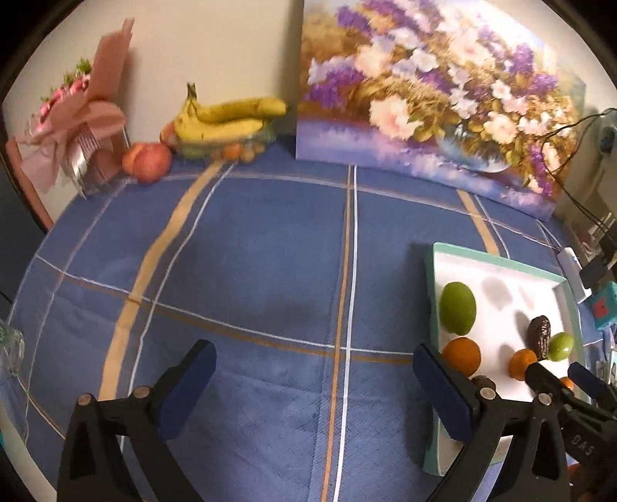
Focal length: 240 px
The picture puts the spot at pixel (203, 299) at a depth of 0.218 m.
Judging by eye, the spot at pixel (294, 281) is 0.235 m from the camera.
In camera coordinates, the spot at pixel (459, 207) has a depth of 0.318 m.
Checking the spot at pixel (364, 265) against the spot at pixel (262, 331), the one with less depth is the spot at pixel (262, 331).
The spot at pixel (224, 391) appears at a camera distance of 0.171 m.
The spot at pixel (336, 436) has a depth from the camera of 0.156 m.
